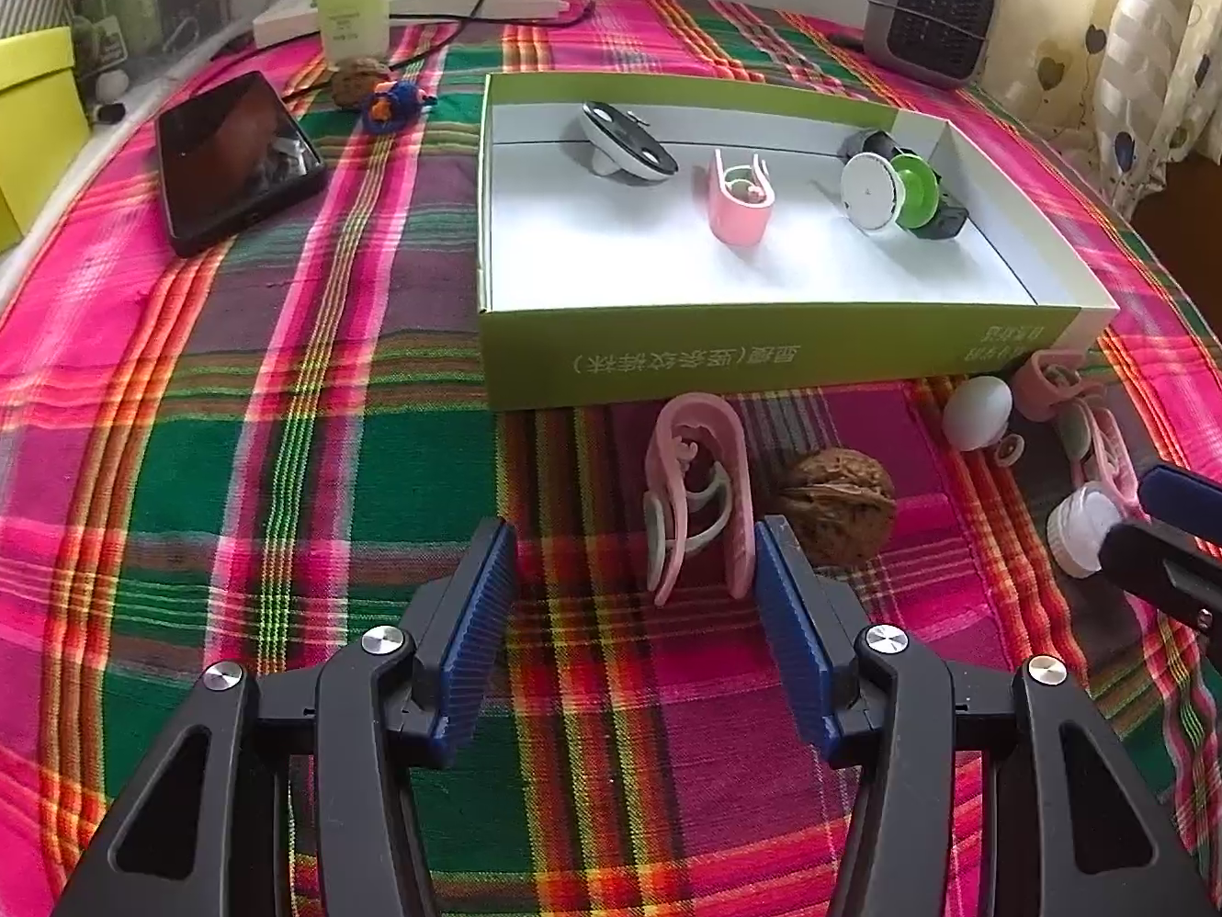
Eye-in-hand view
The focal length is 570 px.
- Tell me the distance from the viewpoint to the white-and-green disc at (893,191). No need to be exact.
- Around 199 millimetres.
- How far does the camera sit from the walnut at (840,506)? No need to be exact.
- 118 millimetres from the camera.
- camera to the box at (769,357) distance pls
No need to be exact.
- 146 millimetres from the camera.
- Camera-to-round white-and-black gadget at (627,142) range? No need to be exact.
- The depth is 202 millimetres.
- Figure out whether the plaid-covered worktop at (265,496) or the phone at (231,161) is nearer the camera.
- Going with the plaid-covered worktop.
